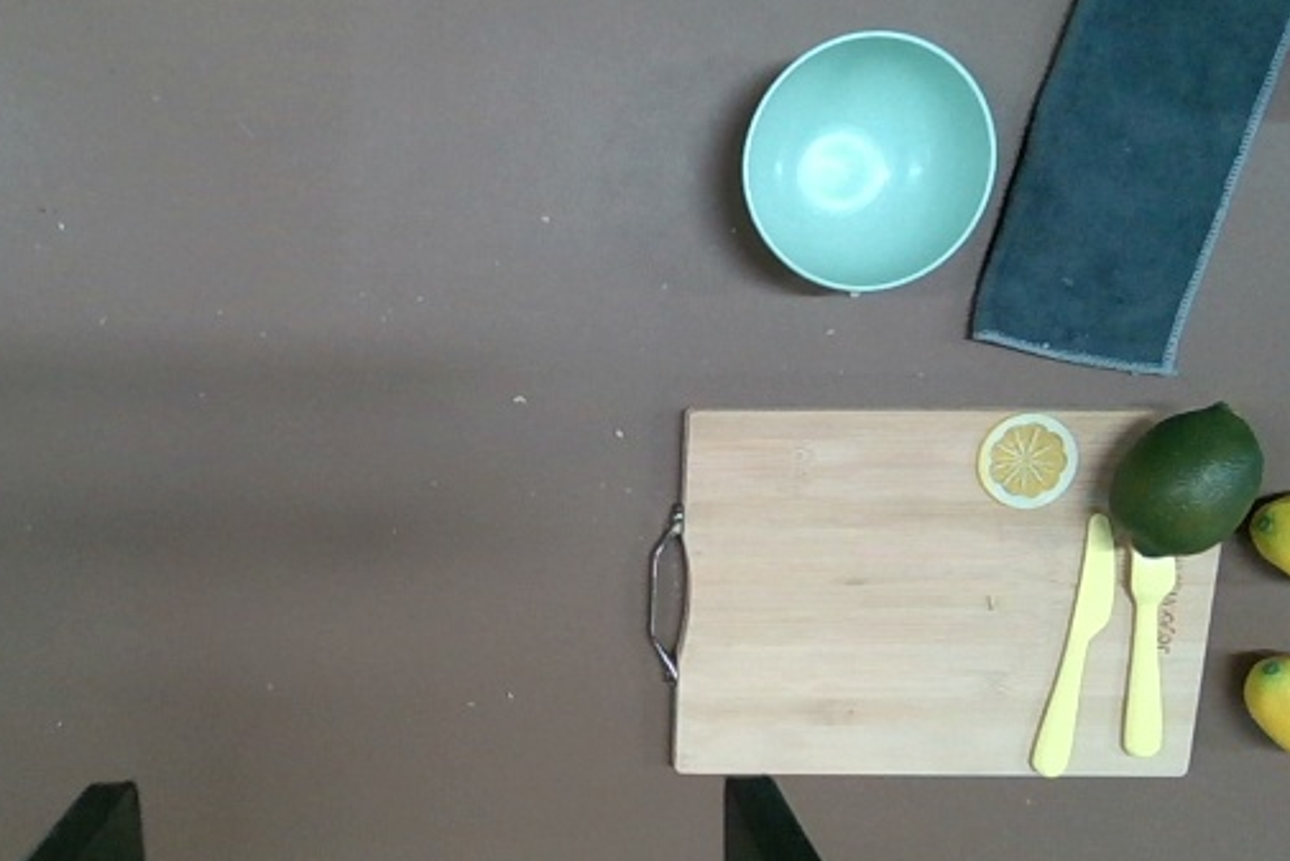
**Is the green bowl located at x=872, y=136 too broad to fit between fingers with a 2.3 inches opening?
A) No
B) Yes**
B

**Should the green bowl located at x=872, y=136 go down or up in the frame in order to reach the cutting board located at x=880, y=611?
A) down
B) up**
A

